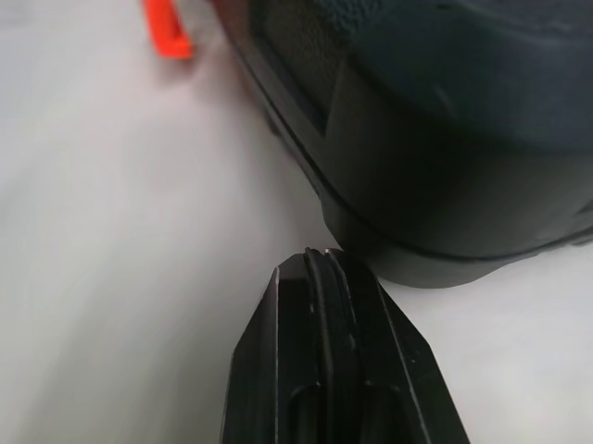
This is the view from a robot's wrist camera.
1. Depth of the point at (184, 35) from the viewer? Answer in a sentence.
From the viewpoint of this photo, the point at (184, 35) is 135 mm away.
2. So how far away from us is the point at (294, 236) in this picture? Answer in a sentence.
Looking through the camera, the point at (294, 236) is about 103 mm away.
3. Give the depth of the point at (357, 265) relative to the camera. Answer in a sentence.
The distance from the camera to the point at (357, 265) is 76 mm.
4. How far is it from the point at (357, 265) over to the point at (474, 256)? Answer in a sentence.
From the point at (357, 265) to the point at (474, 256) it is 23 mm.
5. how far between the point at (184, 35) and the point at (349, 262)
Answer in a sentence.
Measured point to point, the point at (184, 35) and the point at (349, 262) are 110 mm apart.
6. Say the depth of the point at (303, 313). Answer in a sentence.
Relative to the camera, the point at (303, 313) sits at a depth of 64 mm.
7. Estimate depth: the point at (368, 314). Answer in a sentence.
Measured from the camera, the point at (368, 314) is 65 mm away.
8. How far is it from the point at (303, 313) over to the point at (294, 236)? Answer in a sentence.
The real-world distance between the point at (303, 313) and the point at (294, 236) is approximately 41 mm.
